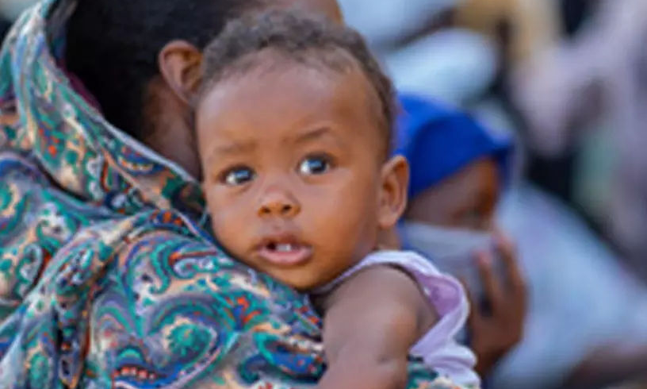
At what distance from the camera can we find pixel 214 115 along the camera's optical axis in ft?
12.8

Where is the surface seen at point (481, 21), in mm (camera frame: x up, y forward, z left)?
(1200, 20585, -1096)

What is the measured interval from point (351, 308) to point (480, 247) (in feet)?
5.72

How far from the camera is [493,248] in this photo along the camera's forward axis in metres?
5.45

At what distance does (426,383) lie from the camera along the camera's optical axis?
3792 mm

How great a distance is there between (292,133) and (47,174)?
647 millimetres

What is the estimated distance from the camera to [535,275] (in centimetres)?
1170

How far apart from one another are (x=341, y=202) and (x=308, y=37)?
0.80ft

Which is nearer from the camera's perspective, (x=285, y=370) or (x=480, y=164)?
(x=285, y=370)

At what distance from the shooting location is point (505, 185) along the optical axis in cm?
683

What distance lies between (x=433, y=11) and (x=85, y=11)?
27.1 ft

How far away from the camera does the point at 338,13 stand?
4.58m

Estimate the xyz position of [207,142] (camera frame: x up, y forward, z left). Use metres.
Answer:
(0.07, 3.93, 0.15)

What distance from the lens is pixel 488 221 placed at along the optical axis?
20.7ft

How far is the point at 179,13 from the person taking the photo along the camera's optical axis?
4.46 metres

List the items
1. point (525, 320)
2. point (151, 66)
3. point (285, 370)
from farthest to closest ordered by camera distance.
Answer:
point (525, 320)
point (151, 66)
point (285, 370)

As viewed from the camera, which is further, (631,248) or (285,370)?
(631,248)

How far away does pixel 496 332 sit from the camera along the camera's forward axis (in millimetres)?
5316

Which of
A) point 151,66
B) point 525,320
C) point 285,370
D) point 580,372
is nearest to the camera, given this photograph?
point 285,370

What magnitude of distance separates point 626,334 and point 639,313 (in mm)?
205

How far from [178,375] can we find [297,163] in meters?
0.31

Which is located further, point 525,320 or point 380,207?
point 525,320

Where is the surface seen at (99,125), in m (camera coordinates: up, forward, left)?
(0.10, 4.23, 0.32)
